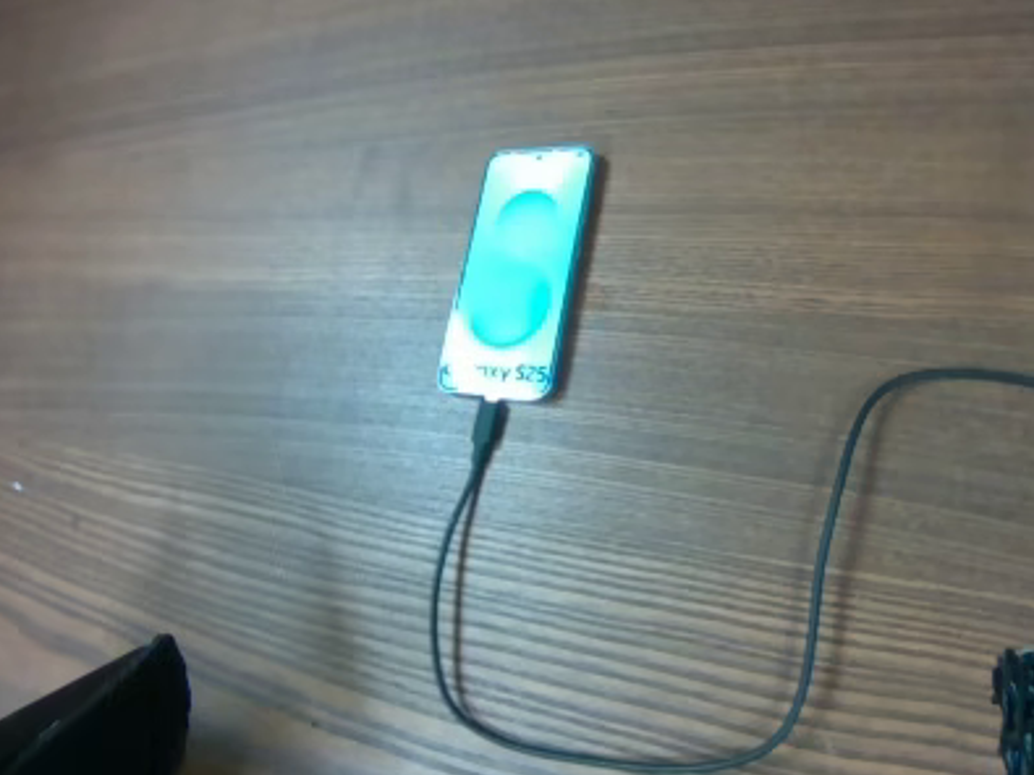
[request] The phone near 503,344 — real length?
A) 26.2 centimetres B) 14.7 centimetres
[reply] B
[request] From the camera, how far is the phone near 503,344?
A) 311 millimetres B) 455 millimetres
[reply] B
